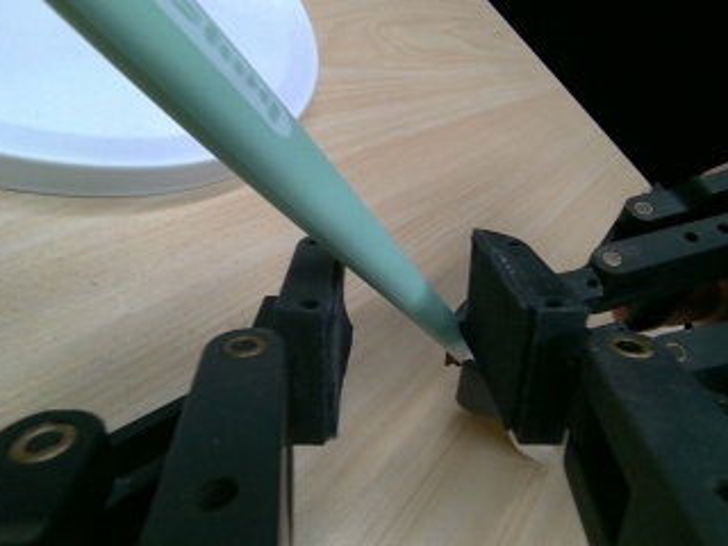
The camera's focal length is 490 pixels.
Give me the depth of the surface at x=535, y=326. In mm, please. roughly 76 mm
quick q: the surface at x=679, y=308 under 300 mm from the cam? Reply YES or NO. YES
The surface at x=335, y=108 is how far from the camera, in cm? roughly 22.5 cm
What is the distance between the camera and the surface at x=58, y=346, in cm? roughly 11.2 cm
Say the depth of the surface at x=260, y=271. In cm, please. roughly 15.4 cm
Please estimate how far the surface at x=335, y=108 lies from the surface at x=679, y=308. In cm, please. roughly 15.9 cm
